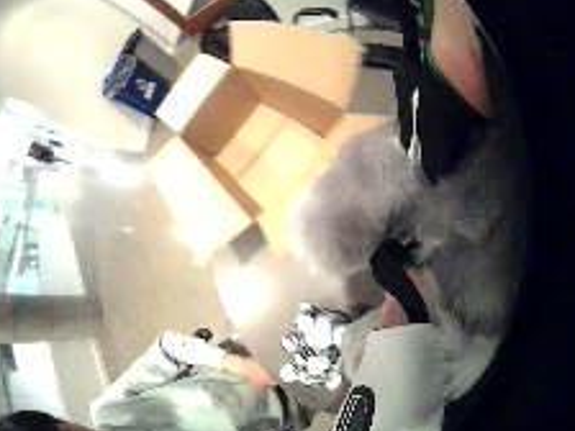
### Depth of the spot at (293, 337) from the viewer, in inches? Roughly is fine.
Around 14 inches.

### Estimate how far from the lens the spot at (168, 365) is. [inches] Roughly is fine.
17 inches from the camera.

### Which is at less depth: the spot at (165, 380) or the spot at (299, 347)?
The spot at (299, 347).

